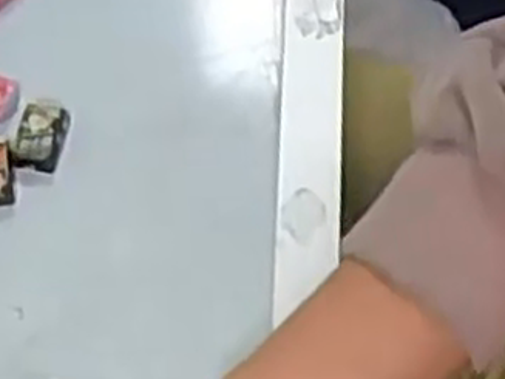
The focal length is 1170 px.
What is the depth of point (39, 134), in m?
0.455
